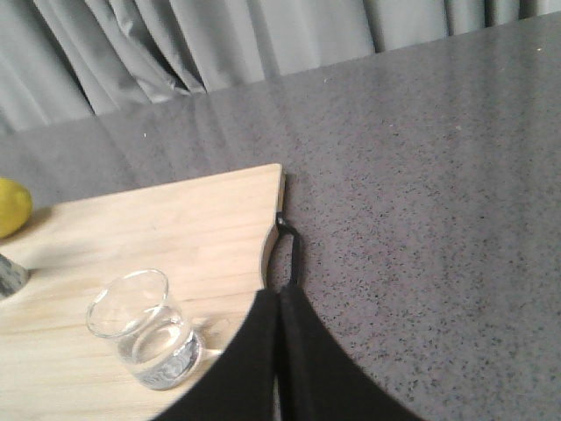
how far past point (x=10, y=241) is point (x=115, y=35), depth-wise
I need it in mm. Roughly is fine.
The gap is 234 mm.
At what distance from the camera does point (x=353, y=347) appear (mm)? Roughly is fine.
That's 274 mm.
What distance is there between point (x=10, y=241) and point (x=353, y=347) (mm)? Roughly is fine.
Approximately 393 mm.
